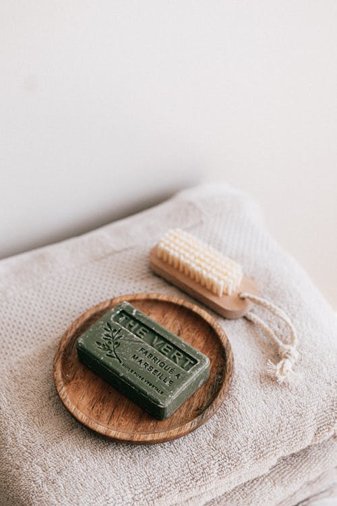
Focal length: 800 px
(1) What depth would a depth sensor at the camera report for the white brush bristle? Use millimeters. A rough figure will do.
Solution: ~717 millimetres.
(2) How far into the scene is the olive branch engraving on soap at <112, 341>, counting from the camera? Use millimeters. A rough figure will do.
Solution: ~638 millimetres.
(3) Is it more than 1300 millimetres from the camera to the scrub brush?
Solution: No.
